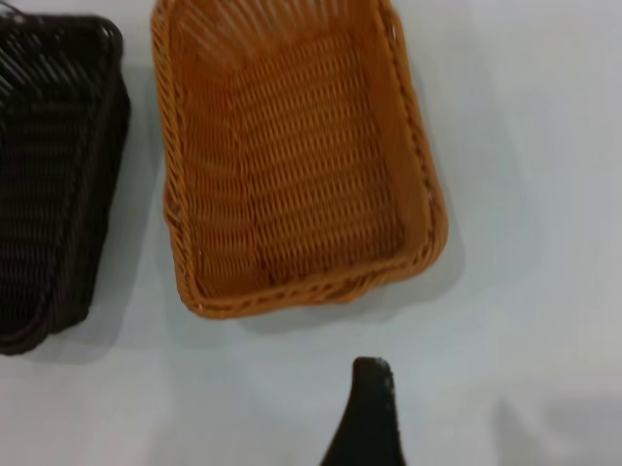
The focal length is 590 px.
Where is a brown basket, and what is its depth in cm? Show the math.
Position in the image: (303, 198)
Edges: (167, 163), (423, 127)
Size in pixels = sqrt((423 - 167)^2 + (163 - 127)^2) = 259 px
True size: about 19.7 cm
Depth = focal length * true size / size in pixels = 590 * 19.7 / 259 = 44.9 cm
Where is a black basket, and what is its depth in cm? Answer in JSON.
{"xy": [63, 92], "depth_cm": 60.6}
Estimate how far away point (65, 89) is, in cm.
60.6
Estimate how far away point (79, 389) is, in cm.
51.6
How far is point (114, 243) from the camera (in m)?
0.546
